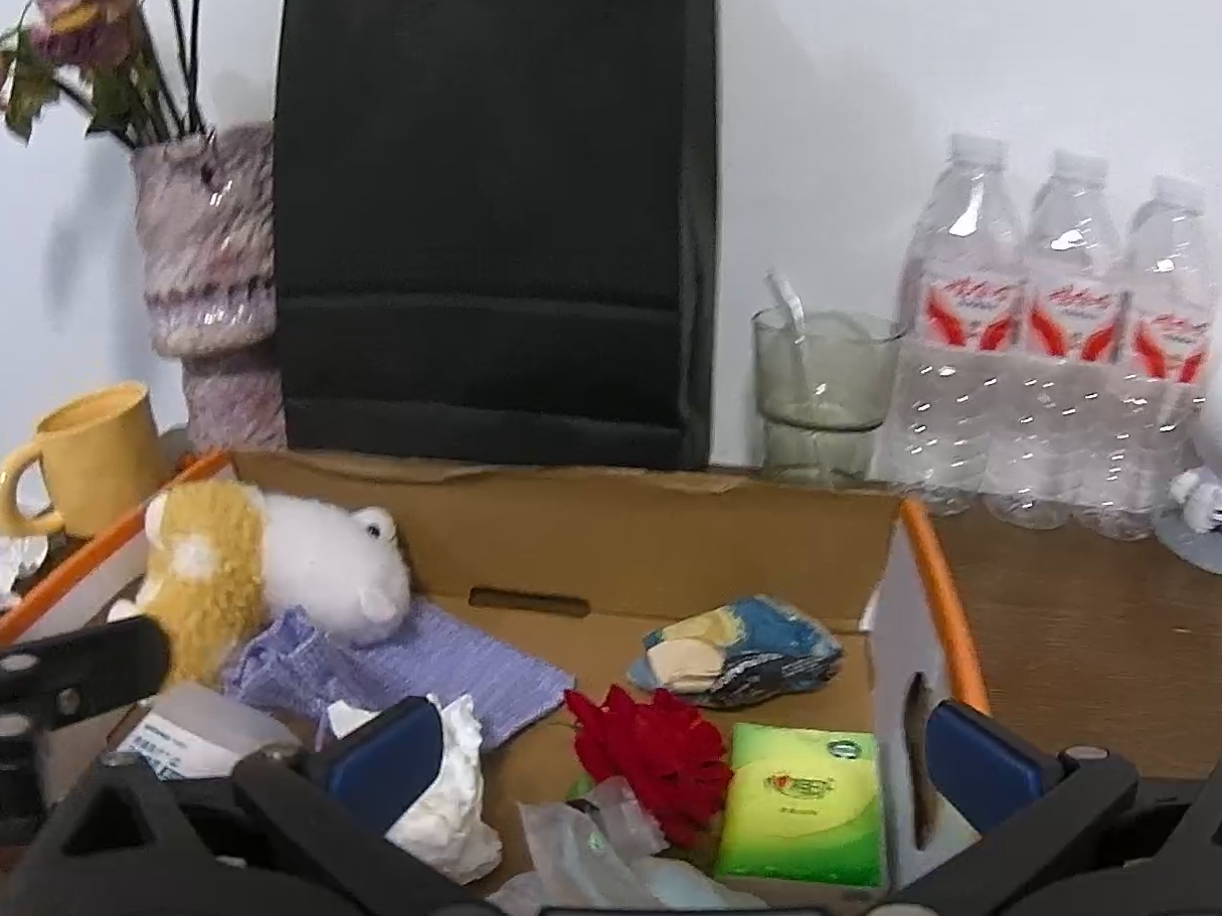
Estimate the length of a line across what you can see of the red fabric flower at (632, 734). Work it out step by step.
True span ≈ 5.5 cm
Edges: (579, 692), (722, 807)
Span in pixels = √((722 − 579)² + (807 − 692)²) = 184 px
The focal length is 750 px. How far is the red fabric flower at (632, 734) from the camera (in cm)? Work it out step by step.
Distance from the camera = focal length × true span ÷ span in pixels = 750 × 5.5 ÷ 184 = 22.4 cm
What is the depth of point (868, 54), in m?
0.368
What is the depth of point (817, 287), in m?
0.445
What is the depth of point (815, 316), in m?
0.450
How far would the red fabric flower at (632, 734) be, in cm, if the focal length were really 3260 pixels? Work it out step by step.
Distance from the camera = focal length × true span ÷ span in pixels = 3260 × 5.5 ÷ 184 = 97.4 cm
